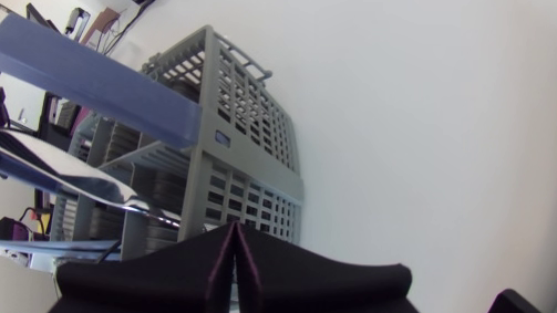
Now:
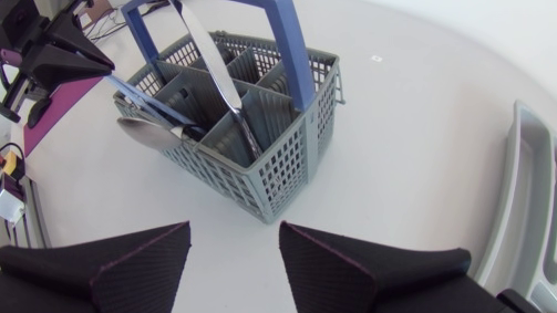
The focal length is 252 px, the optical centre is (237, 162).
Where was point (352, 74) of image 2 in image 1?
[349, 28]
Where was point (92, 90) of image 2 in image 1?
hidden
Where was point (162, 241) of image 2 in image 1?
on the gripper
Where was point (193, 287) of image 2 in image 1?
out of view
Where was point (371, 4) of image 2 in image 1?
out of view
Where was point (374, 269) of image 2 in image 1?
on the gripper
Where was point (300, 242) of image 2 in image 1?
on the gripper
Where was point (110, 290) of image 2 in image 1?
on the gripper
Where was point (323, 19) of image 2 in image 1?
out of view
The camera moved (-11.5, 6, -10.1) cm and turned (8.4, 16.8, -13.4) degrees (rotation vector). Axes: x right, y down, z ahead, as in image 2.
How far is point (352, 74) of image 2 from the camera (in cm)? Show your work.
Match in image 1: (349, 28)
Lens distortion: too large to triangulate
Depth ≈ 36.0 cm
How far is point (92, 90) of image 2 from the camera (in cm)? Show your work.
Match in image 1: hidden, so can't triangulate
Depth ≈ 58.4 cm
